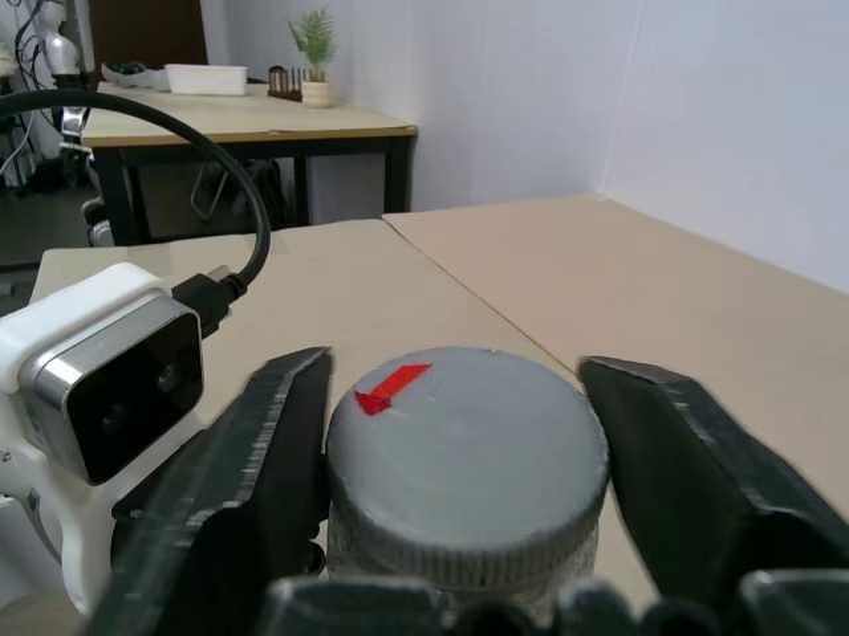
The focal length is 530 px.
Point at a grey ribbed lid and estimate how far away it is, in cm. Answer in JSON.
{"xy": [467, 486], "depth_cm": 7.4}
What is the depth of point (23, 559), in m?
0.17
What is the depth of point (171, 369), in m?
0.13
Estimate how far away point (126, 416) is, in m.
0.13
